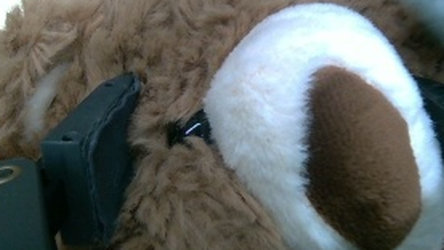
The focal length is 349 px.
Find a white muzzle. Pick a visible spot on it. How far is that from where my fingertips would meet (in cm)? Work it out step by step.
Where the fingertips would meet: at (270, 99), depth ≈ 11.2 cm
White muzzle: at (276, 87), depth ≈ 7.7 cm
Forward = object depth - fingertip depth = 7.7 - 11.2 = -3.5 cm
Right of the fingertips ≈ -0.2 cm
Down from the fingertips ≈ -0.5 cm
Straight-line distance = √(forward² + right² + down²) = √((-3.5)² + (-0.2)² + (-0.5)²) = 3.5 cm
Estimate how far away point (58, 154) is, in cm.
6.7
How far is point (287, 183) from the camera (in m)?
0.072
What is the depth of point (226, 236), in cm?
7.2
